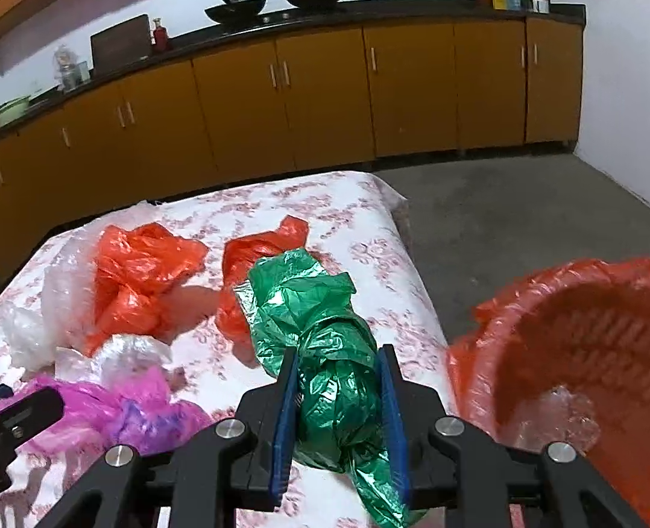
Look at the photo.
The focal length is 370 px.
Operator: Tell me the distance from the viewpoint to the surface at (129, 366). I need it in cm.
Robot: 21.2 cm.
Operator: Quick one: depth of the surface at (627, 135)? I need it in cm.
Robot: 123.4 cm.
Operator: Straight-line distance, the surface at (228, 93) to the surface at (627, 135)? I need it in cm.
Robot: 186.4 cm.
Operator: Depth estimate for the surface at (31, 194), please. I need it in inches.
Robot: 62.3 in.
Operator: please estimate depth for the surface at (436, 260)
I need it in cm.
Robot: 114.9 cm.
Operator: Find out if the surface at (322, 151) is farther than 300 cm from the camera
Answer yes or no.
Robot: No.
